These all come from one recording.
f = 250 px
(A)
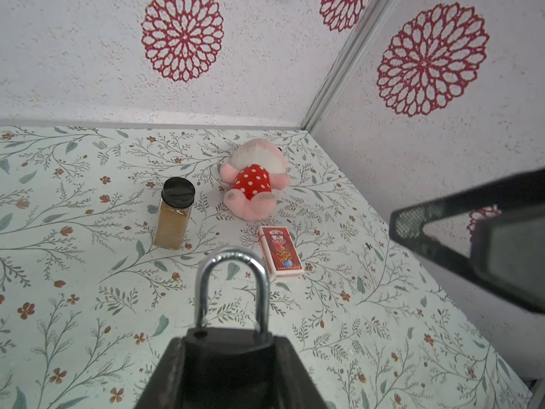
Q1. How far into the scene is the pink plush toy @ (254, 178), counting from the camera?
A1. 46.3 cm, roughly.

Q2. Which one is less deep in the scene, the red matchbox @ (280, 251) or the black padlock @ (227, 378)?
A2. Going with the black padlock.

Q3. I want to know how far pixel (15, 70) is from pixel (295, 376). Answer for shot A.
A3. Roughly 59.0 cm in a straight line.

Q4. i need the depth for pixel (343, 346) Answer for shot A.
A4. I'd say 40.6 cm.

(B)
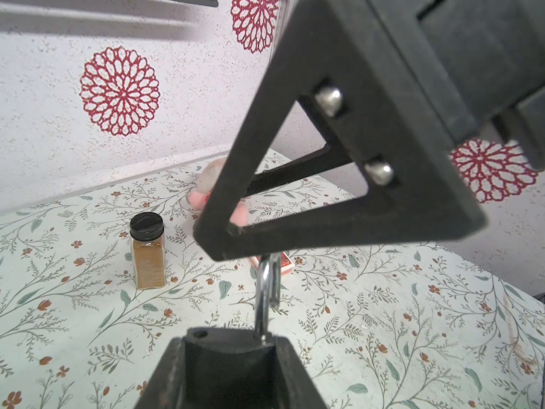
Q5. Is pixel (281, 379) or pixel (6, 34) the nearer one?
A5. Should be pixel (281, 379).

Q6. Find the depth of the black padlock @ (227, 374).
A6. Roughly 7.9 cm from the viewpoint.

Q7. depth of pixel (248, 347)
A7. Around 8.3 cm.

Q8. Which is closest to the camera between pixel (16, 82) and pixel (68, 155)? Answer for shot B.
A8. The nearer one is pixel (16, 82).

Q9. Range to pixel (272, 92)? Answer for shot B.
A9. 6.3 cm from the camera.

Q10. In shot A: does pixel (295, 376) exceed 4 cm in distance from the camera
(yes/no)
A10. Yes

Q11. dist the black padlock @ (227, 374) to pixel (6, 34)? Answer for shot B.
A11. Approximately 55.9 cm.

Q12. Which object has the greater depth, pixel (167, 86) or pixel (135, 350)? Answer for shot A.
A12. Pixel (167, 86) is more distant.

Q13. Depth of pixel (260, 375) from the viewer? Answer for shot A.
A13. About 8.2 cm.

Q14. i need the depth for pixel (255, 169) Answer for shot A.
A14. Approximately 48.3 cm.

